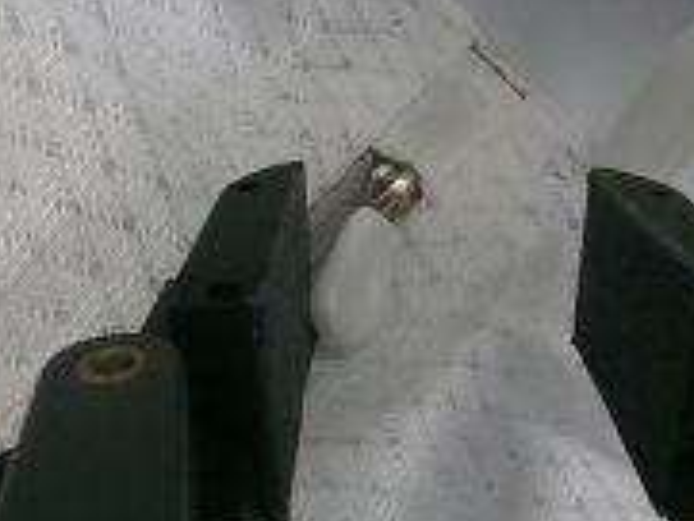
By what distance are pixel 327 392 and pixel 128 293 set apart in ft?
0.097

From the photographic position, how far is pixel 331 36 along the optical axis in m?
0.128

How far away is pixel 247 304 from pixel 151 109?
48 millimetres

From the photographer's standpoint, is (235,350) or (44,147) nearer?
(235,350)

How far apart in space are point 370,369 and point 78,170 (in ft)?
0.154

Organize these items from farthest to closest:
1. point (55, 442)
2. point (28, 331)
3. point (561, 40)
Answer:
1. point (561, 40)
2. point (28, 331)
3. point (55, 442)

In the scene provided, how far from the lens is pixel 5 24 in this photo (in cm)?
10.9

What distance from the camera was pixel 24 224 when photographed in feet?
0.339

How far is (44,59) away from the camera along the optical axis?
0.362 feet

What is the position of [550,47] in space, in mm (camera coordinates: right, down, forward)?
(38, -40, 155)

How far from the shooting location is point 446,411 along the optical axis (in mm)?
119

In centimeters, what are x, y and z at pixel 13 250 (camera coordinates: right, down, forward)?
(-4.0, -0.1, 10.2)

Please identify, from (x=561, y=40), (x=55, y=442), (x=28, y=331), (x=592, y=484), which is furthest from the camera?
(x=561, y=40)

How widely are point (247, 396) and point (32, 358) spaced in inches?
1.35

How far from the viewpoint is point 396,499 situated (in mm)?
113

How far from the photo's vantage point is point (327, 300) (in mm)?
102

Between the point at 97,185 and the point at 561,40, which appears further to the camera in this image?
the point at 561,40

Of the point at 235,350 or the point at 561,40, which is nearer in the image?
the point at 235,350

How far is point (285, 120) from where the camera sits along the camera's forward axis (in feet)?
0.403

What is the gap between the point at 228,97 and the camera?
0.121 m

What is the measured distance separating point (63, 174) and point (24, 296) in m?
0.016

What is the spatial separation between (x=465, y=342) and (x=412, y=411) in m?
0.013

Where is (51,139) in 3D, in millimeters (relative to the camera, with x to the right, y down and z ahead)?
(-37, -15, 107)
